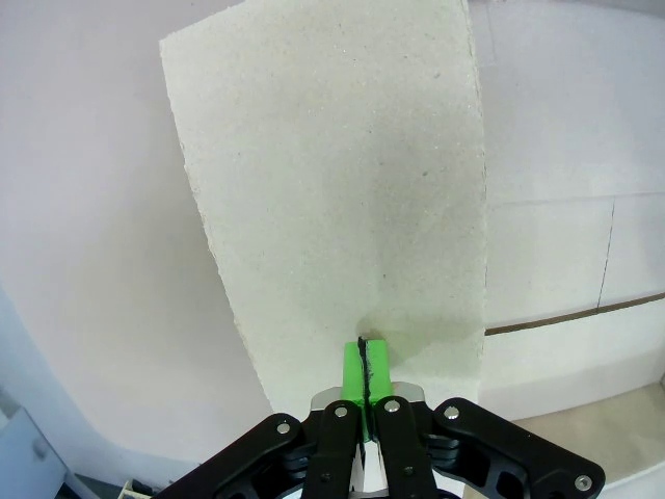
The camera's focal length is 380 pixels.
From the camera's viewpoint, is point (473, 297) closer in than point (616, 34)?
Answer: Yep
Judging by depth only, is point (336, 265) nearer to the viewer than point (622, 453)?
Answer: Yep
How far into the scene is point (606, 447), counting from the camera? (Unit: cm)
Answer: 24.4 cm
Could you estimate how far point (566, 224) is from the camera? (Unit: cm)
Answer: 21.5 cm
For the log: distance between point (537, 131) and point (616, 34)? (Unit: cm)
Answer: 9.1 cm
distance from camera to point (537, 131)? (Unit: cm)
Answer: 19.3 cm
